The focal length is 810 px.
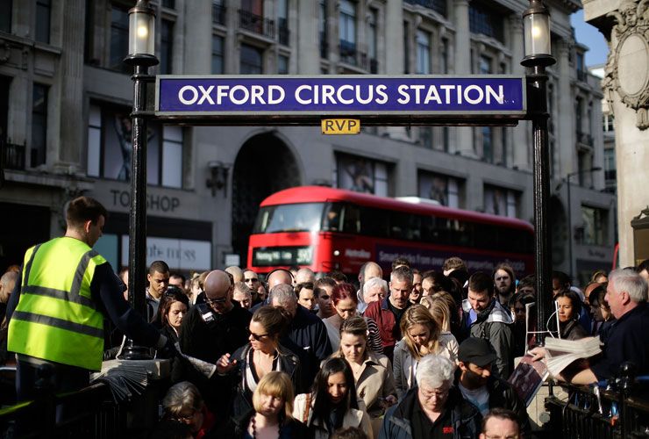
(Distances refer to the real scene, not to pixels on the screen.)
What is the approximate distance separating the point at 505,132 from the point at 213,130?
25.1 meters

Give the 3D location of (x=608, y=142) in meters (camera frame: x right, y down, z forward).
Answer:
(27.29, -7.38, 77.44)

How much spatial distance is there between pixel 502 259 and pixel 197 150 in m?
13.0

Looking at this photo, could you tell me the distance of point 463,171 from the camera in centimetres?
4731

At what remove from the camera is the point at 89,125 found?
29.6m

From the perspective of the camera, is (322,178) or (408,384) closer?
(408,384)

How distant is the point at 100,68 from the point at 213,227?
7.99 metres

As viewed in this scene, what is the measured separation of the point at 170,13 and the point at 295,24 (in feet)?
24.3

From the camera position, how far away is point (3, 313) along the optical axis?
8992mm

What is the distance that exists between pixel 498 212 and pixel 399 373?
1749 inches

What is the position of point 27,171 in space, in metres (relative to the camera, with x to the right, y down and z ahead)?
(-9.74, -1.57, 26.42)

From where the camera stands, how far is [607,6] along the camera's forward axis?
1298 centimetres

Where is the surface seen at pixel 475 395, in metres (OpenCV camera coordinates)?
(1.16, 1.34, 6.15)

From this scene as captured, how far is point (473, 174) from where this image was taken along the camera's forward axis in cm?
4794

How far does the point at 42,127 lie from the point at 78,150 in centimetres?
141

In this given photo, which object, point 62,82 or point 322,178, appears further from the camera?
point 322,178

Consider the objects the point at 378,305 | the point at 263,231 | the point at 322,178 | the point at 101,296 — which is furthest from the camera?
the point at 322,178

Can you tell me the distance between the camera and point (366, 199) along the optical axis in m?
25.6

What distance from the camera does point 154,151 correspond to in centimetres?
3184

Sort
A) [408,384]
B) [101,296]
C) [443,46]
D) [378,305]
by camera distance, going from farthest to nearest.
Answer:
[443,46], [378,305], [408,384], [101,296]

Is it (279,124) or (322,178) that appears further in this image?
(322,178)

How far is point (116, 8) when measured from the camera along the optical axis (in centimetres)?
3062

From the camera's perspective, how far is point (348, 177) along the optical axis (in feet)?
132
